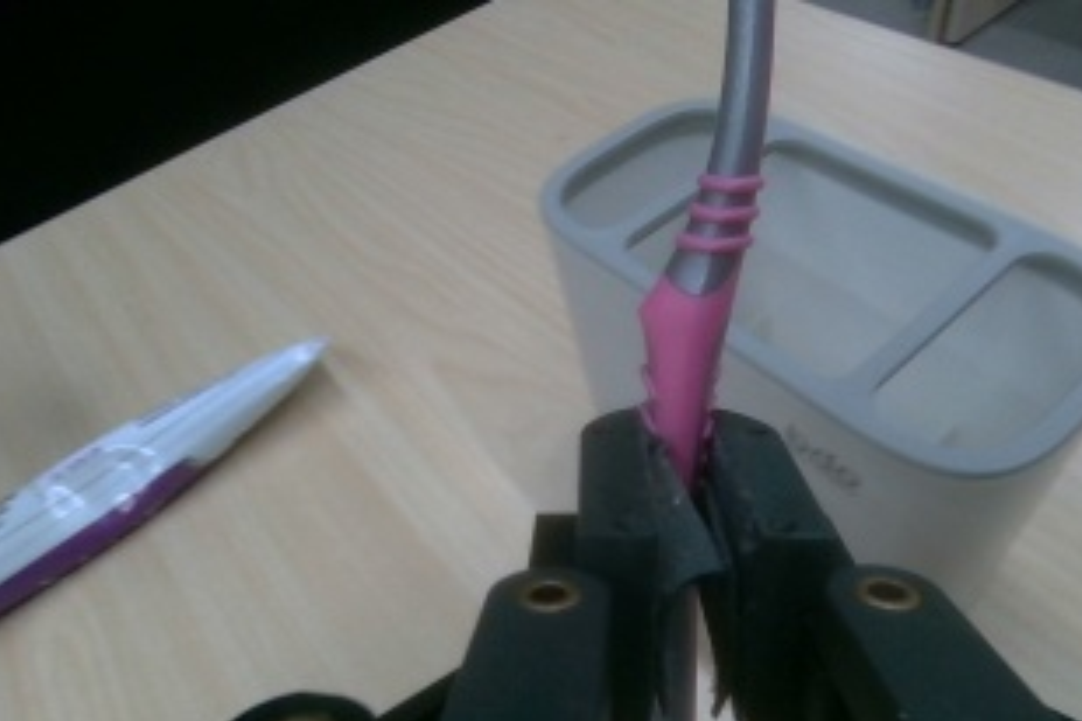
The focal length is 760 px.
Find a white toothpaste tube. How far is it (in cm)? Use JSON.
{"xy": [68, 516], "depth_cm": 28.7}
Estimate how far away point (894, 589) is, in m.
0.071
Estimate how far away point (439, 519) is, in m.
0.288
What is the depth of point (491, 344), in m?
0.340
